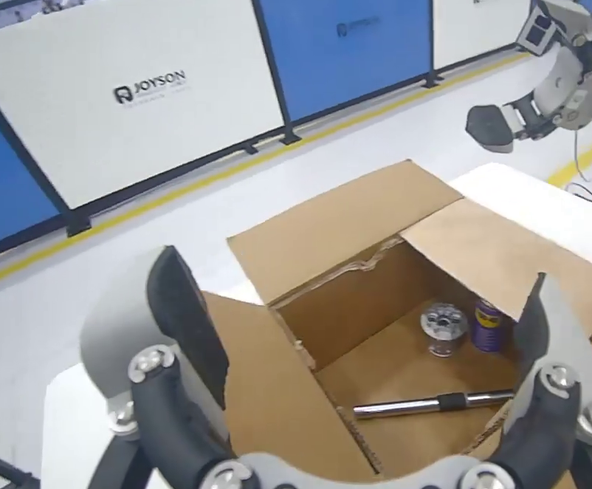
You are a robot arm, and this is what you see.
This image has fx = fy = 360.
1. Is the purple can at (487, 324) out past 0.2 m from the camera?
yes
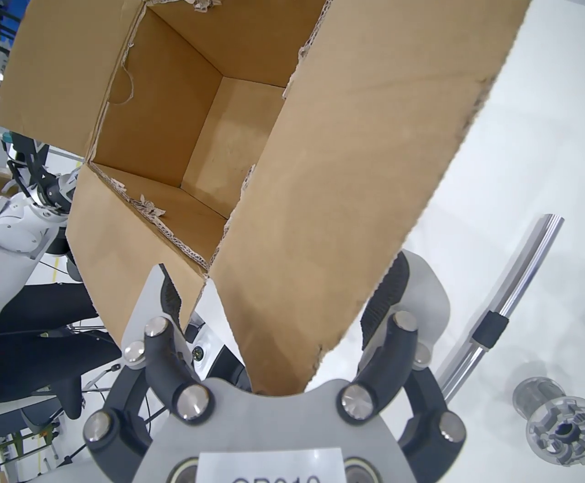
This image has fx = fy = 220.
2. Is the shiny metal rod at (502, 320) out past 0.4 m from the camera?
no
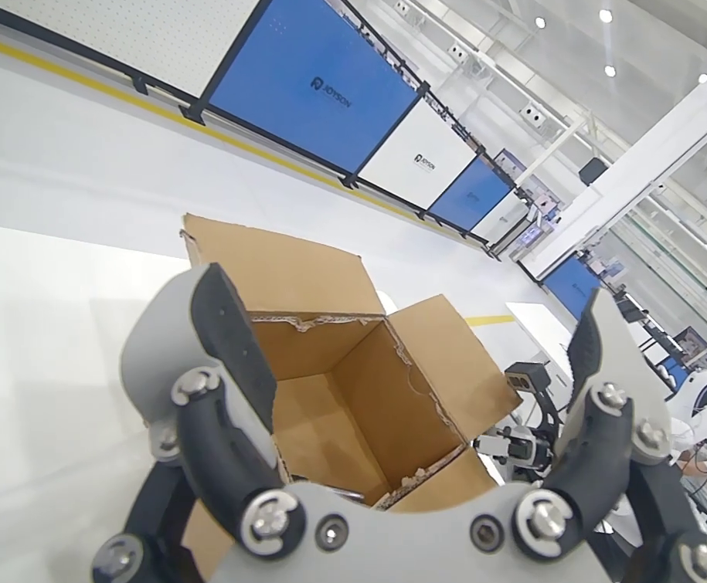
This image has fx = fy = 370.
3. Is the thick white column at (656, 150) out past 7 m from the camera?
no
